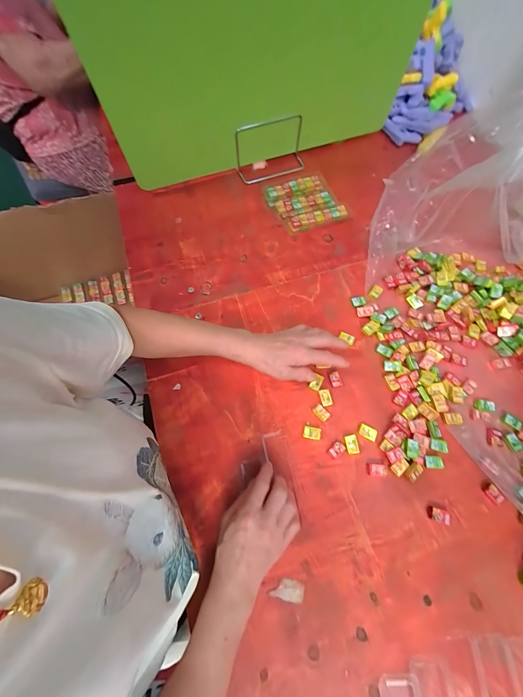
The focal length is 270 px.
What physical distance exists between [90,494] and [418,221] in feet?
2.085

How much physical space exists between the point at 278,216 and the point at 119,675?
647 mm

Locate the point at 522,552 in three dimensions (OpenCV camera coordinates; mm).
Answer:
(354, 275, 360)

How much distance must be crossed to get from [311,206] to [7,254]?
0.833 meters

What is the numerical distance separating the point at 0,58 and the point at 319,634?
4.221 feet

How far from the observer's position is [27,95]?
2.325ft

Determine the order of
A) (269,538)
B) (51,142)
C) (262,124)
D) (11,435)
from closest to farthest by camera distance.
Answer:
(11,435)
(269,538)
(262,124)
(51,142)

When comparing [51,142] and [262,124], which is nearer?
[262,124]

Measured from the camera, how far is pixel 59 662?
167 mm

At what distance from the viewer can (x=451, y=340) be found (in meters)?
0.463

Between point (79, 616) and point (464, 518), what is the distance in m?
0.457

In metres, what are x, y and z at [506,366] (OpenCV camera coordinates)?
(0.415, 0.029, 0.446)

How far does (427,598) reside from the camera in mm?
343

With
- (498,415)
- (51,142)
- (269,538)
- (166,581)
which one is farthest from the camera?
(51,142)

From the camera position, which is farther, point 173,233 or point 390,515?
point 173,233

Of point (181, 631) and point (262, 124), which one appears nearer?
point (181, 631)

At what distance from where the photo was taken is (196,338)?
1.245 feet

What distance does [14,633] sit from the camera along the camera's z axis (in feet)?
0.499

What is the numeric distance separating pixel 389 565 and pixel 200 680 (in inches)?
9.82

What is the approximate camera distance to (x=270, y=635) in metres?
0.331

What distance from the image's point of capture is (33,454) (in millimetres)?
196

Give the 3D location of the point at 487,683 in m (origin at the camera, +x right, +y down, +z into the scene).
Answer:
(0.263, 0.390, 0.311)

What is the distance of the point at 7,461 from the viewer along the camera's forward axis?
179mm
